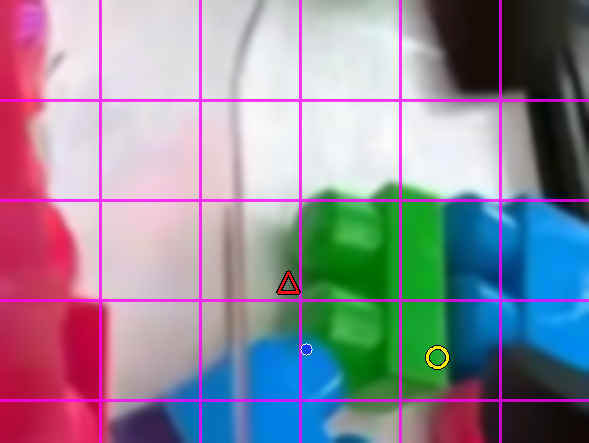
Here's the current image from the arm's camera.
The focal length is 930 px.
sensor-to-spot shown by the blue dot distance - 26 centimetres.
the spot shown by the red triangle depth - 30 centimetres.
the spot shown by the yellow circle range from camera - 28 centimetres.
